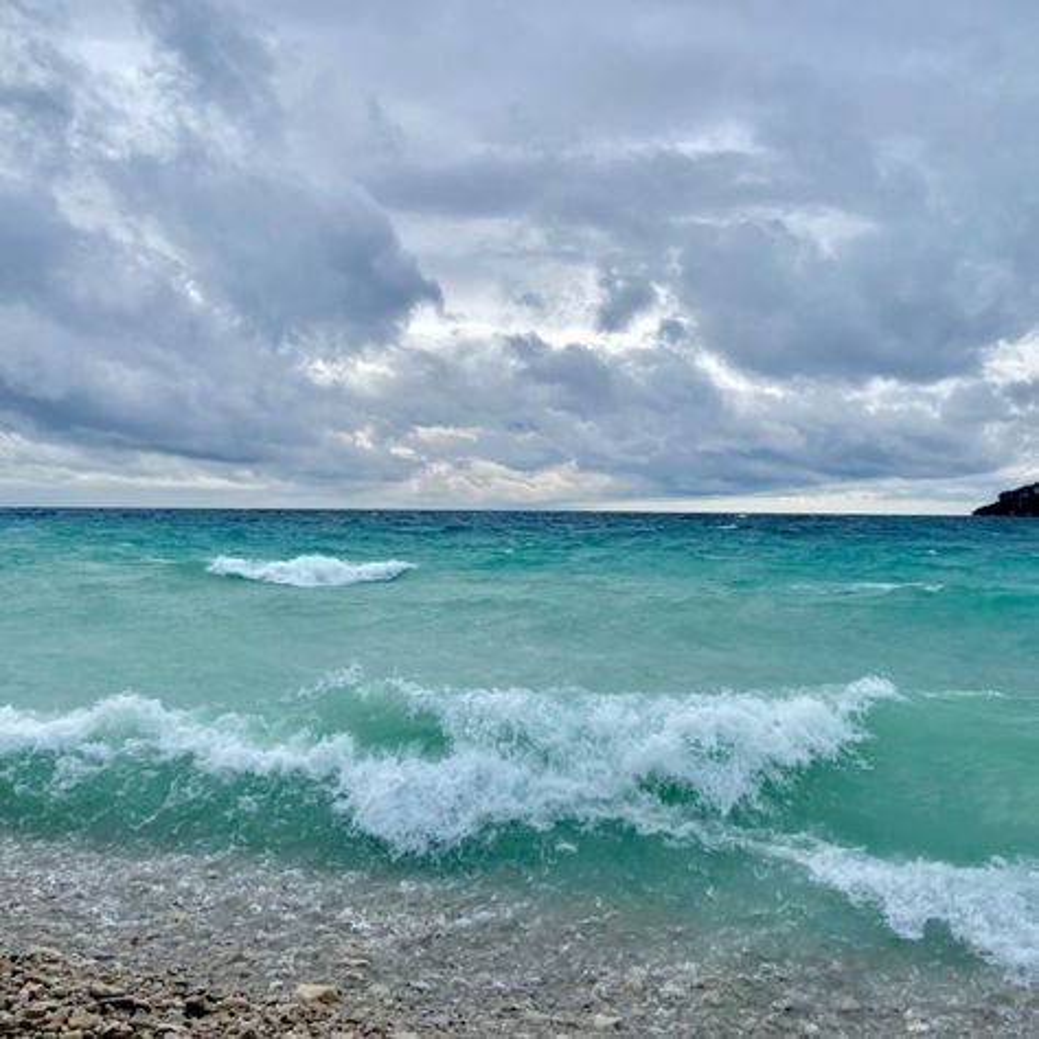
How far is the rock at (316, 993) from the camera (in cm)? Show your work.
Endpoints: (293, 993), (338, 993)
Physical size: about 30.3 cm
Size in the image = 338 - 293 = 45 px
Focal length: about 830 px
Distance = focal length * physical size / size in the image = 830 * 30.3 / 45 = 558.9 cm
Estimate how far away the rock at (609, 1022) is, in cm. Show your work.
Endpoints: (592, 1021), (622, 1023)
Physical size: about 19.6 cm
Size in the image = sqrt((622 - 592)^2 + (1023 - 1021)^2) = 30 px
Distance = focal length * physical size / size in the image = 830 * 19.6 / 30 = 542.3 cm
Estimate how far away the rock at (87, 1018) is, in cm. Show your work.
Endpoints: (67, 1020), (103, 1020)
Physical size: about 21.2 cm
Size in the image = 103 - 67 = 36 px
Distance = focal length * physical size / size in the image = 830 * 21.2 / 36 = 488.8 cm
